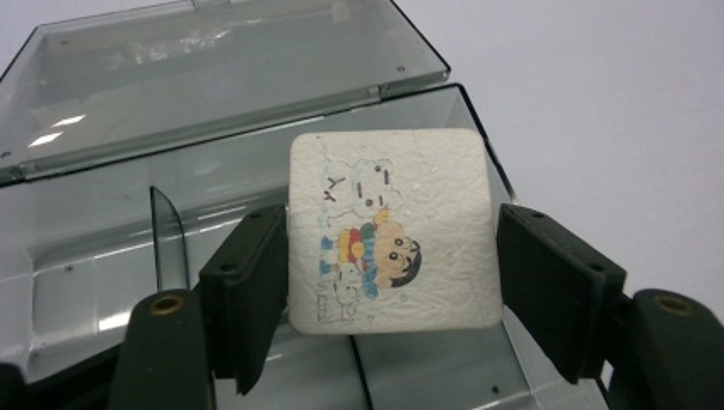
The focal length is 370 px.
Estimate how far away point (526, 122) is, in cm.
19.2
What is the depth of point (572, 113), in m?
0.195
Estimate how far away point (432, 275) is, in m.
0.090
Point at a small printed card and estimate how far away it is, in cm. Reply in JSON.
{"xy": [393, 253], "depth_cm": 9.1}
